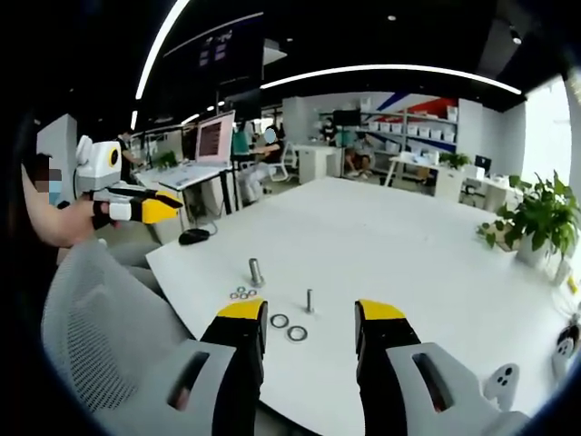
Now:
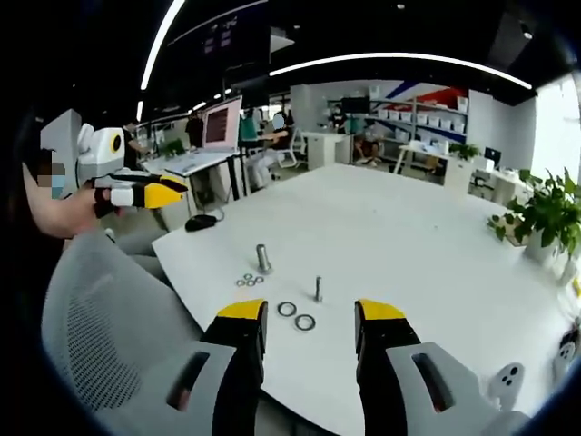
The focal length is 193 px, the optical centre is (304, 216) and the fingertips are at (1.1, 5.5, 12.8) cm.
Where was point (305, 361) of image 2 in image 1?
[299, 370]
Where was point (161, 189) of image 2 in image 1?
[157, 205]
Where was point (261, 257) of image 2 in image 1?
[254, 271]
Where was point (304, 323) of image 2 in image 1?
[297, 334]
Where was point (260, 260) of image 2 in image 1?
[252, 273]
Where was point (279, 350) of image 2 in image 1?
[273, 359]
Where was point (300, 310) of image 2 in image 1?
[293, 321]
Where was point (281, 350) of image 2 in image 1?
[276, 359]
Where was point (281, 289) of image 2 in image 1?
[274, 301]
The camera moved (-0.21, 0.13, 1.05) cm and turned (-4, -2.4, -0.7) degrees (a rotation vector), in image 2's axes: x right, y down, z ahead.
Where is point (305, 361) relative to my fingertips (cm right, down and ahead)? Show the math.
Match in image 1: (299, 370)
Lens distortion: too large to triangulate
Depth by eye ≈ 21.9 cm
Right of the camera ≈ 0.1 cm
Down from the camera ≈ 20.9 cm
From the fingertips = (right, down, depth) − fingertips = (0.1, 20.9, 21.9) − (1.1, 5.5, 12.8) = (-1.0, 15.4, 9.1) cm
Between the fingers? no
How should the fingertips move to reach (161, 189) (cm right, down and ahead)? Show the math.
Match in image 1: (157, 205)
Lens distortion: too large to triangulate
Depth by eye ≈ 18.9 cm
Right of the camera ≈ -17.9 cm
Down from the camera ≈ -3.4 cm
From the fingertips = (right, down, depth) − fingertips = (-17.9, -3.4, 18.9) − (1.1, 5.5, 12.8) = (-19.0, -8.9, 6.1) cm
Between the fingers? no
